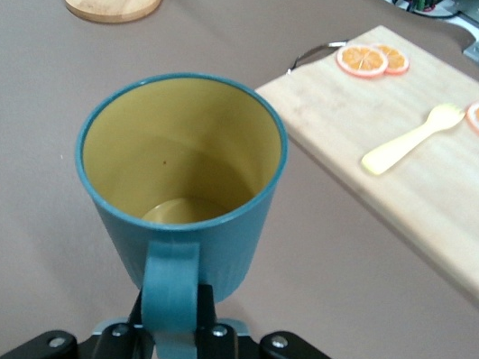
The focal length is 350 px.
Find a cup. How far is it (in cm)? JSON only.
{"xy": [180, 153], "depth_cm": 19.5}
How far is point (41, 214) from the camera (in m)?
0.306
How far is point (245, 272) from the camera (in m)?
0.178
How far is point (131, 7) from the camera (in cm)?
47.0
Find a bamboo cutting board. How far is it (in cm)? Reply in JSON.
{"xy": [338, 115], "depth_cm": 37.0}
